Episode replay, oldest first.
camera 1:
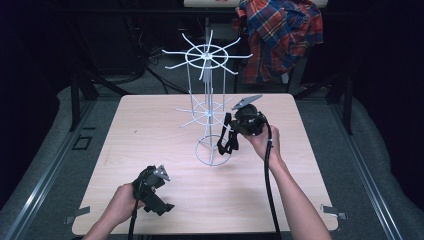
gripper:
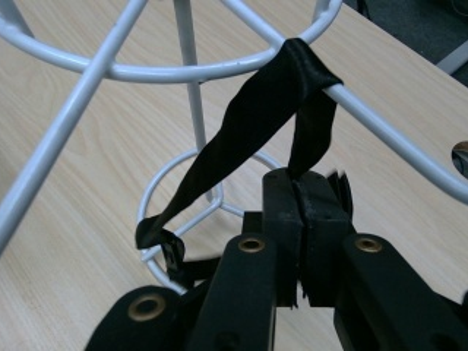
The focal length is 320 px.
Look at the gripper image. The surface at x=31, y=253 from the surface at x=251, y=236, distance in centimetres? About 24.7 cm
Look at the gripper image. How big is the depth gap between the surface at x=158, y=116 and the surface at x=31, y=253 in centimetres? About 5.9 cm
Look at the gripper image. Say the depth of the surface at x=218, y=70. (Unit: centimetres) About 7.3 cm
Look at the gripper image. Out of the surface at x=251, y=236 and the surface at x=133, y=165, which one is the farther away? The surface at x=133, y=165
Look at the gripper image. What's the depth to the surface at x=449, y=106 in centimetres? About 32.6 cm
